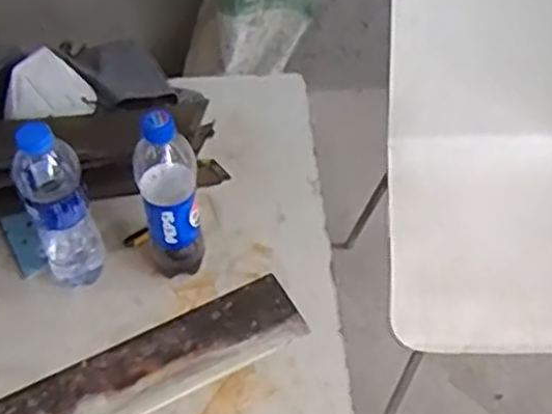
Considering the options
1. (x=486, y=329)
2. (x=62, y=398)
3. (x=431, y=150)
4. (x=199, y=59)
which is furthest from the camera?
(x=199, y=59)

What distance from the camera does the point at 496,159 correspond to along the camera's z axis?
1.239m

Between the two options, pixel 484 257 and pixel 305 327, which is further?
pixel 484 257

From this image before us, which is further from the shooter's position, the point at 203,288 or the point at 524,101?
the point at 524,101

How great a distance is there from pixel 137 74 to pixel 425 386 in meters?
0.897

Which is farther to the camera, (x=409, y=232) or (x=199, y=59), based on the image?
(x=199, y=59)

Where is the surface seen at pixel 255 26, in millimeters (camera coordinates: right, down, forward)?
(-40, -358, 1475)

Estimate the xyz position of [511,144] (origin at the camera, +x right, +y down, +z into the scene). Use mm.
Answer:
(394, -105, 1267)

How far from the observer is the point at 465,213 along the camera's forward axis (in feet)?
3.938

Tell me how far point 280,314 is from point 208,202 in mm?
175

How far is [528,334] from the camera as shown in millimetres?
1170

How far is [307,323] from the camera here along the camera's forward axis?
812 millimetres

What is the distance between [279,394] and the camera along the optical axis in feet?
2.503

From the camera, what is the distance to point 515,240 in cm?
115.0

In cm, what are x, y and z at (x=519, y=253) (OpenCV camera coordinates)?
(36.8, 7.1, 114.3)

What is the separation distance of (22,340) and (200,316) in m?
0.194

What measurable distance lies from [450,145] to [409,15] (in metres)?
0.252

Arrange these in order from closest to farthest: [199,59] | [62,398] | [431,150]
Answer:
[62,398]
[431,150]
[199,59]

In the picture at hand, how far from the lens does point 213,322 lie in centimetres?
81.6

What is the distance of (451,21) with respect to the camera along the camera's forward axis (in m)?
1.162

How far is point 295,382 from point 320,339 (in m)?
0.056

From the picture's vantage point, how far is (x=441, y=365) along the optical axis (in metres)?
1.526

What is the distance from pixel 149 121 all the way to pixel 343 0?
1.202 meters
